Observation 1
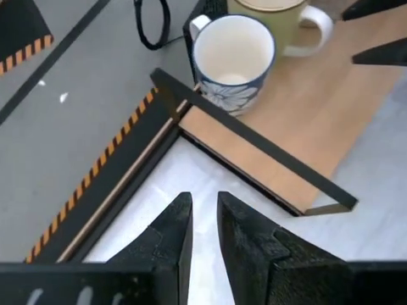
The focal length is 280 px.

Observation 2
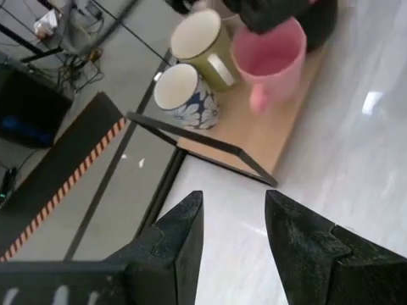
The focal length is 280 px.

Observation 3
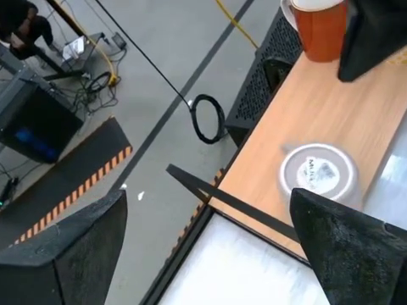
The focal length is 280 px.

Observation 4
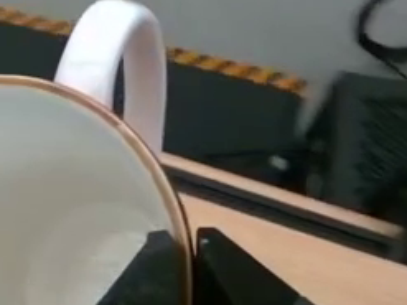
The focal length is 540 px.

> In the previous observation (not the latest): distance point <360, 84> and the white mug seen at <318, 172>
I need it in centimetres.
About 22 centimeters
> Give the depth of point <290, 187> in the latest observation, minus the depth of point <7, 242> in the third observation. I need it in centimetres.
-105 centimeters
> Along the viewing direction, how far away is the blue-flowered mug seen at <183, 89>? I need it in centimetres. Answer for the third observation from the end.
About 42 centimeters
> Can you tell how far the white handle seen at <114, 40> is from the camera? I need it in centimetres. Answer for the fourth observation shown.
About 13 centimeters
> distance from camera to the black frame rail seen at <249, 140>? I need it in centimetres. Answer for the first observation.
About 23 centimeters
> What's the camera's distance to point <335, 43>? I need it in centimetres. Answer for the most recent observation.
About 140 centimeters
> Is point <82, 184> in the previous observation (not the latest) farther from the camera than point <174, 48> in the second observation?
Yes
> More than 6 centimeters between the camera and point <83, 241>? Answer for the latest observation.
Yes
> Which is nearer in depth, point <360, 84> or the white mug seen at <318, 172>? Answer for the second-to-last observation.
The white mug seen at <318, 172>
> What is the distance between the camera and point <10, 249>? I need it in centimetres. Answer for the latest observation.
About 13 centimeters
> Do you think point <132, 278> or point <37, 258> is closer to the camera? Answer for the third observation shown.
Point <37, 258>
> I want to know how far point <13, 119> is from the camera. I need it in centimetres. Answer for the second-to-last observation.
About 191 centimeters
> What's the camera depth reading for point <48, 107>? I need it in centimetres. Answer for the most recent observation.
About 12 centimeters
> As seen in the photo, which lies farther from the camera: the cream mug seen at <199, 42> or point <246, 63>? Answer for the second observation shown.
The cream mug seen at <199, 42>
